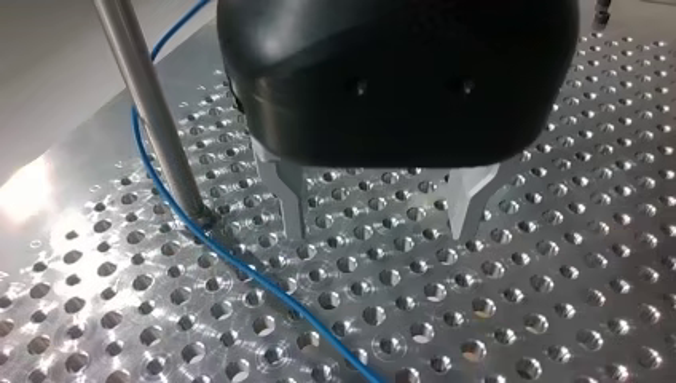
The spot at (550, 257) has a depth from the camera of 21.4 cm.
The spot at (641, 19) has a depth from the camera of 35.8 cm.
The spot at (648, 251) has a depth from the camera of 21.4 cm.
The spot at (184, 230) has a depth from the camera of 23.4 cm.
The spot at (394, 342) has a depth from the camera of 18.9 cm.
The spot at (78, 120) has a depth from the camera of 30.4 cm.
